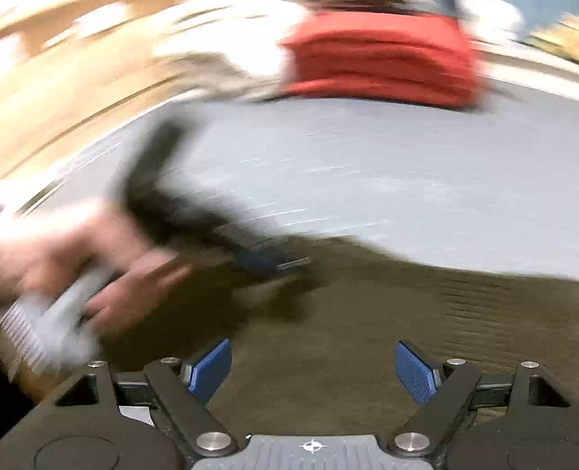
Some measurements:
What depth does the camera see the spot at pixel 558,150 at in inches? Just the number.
20.9
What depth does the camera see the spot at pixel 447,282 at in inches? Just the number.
10.6
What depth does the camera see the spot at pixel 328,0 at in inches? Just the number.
32.0
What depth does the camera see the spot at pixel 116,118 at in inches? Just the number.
43.0
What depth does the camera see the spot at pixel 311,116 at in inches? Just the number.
30.9
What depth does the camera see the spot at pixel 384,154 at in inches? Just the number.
22.2
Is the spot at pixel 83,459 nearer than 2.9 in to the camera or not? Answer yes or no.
Yes.
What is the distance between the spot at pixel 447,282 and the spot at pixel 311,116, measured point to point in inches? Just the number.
24.4
